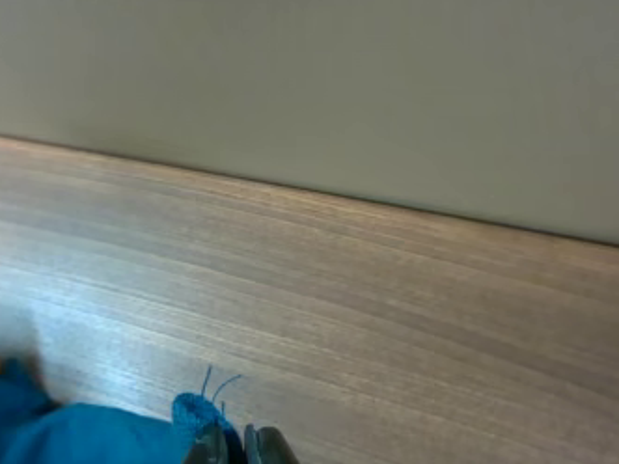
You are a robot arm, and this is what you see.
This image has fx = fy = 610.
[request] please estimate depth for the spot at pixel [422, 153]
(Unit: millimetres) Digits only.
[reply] 457
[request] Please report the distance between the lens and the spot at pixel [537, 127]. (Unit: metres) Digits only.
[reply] 0.394
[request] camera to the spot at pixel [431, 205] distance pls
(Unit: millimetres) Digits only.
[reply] 529
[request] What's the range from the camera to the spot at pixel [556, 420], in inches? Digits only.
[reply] 17.7
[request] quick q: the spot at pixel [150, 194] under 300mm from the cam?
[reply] no
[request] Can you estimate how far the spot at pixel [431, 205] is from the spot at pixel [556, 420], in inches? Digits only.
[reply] 7.5
